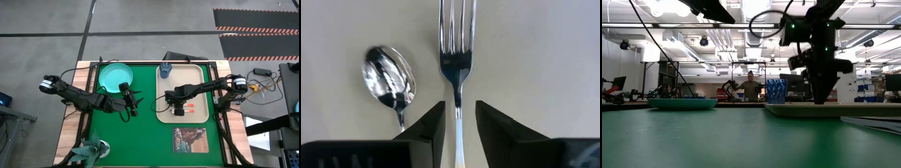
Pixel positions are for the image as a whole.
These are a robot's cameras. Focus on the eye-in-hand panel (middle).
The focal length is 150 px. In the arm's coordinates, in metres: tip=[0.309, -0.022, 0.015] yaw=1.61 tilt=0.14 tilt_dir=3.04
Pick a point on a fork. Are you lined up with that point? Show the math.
Fork: at (456, 60)
Spot straight below the gripper: (461, 100)
Error right in the image: about -0.006 m
Error up in the image: about 0.033 m
Image right, in the arm's axes = (cos(yaw), sin(yaw)) = (cos(1.61), sin(1.61)) = (-0.039, 0.999)
Image up, in the arm's axes = (-sin(yaw), cos(yaw)) = (-0.999, -0.039)
Move = error right * image right + error up * image up = -0.006 * (-0.039, 0.999) + 0.033 * (-0.999, -0.039) = (-0.033, -0.007) m
New position = tip + move = (0.309, -0.022) + (-0.033, -0.007) = (0.276, -0.029) m
Length of the move = sqrt((-0.033)^2 + (-0.007)^2) = 0.034 m
Lined up (within 0.02 m)? 0.034 >= 0.02, so no
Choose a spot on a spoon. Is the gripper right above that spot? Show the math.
Spoon: at (388, 84)
Spot straight below the gripper: (461, 100)
Error right in the image: about -0.053 m
Error up in the image: about 0.018 m
Image right, in the arm's axes = (cos(yaw), sin(yaw)) = (cos(1.61), sin(1.61)) = (-0.039, 0.999)
Image up, in the arm's axes = (-sin(yaw), cos(yaw)) = (-0.999, -0.039)
Move = error right * image right + error up * image up = -0.053 * (-0.039, 0.999) + 0.018 * (-0.999, -0.039) = (-0.016, -0.054) m
New position = tip + move = (0.309, -0.022) + (-0.016, -0.054) = (0.293, -0.076) m
Length of the move = sqrt((-0.016)^2 + (-0.054)^2) = 0.056 m
Lined up (within 0.02 m)? 0.056 >= 0.02, so no
